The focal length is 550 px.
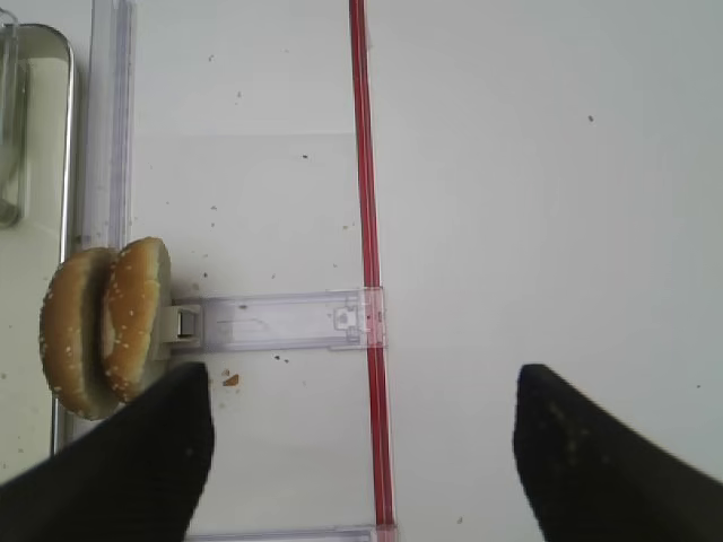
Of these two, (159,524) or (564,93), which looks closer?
(159,524)

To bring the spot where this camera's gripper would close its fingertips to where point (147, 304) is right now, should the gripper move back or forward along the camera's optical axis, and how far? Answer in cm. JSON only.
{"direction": "forward", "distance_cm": 15.1}

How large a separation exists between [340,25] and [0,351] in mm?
309

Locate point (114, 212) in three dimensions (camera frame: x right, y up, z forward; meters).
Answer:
(-0.164, 0.027, 0.365)

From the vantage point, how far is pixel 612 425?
0.091 m

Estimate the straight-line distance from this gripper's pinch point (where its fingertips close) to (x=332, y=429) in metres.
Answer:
0.232

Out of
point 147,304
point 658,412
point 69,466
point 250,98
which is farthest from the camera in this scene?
point 250,98

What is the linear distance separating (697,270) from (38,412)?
42.1 cm

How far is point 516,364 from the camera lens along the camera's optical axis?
13.61 inches

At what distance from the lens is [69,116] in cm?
35.9

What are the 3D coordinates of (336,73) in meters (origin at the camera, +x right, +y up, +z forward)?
(-0.020, 0.125, 0.384)

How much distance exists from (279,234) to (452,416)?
0.521 feet

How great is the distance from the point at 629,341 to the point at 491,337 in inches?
3.37

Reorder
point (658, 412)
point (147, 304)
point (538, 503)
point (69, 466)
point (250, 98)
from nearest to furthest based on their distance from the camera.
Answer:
point (69, 466) → point (538, 503) → point (147, 304) → point (658, 412) → point (250, 98)

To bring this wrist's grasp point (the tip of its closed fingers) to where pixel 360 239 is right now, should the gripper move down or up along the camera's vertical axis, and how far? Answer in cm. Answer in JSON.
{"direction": "up", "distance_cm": 4.2}

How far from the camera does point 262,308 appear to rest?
1.155 ft

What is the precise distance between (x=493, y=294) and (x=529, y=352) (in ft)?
0.139

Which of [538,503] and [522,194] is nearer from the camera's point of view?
[538,503]

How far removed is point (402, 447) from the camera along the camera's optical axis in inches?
13.25

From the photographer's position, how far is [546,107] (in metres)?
0.378

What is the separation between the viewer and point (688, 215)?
0.364m

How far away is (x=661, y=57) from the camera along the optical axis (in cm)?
38.6

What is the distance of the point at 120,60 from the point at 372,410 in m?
0.292

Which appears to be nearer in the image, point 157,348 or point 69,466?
point 69,466

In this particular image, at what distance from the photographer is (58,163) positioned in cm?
36.9

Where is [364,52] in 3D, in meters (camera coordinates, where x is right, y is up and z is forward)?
(0.000, 0.141, 0.387)

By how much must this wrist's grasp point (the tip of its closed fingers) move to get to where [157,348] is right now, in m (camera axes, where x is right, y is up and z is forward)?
(-0.108, -0.016, 0.169)
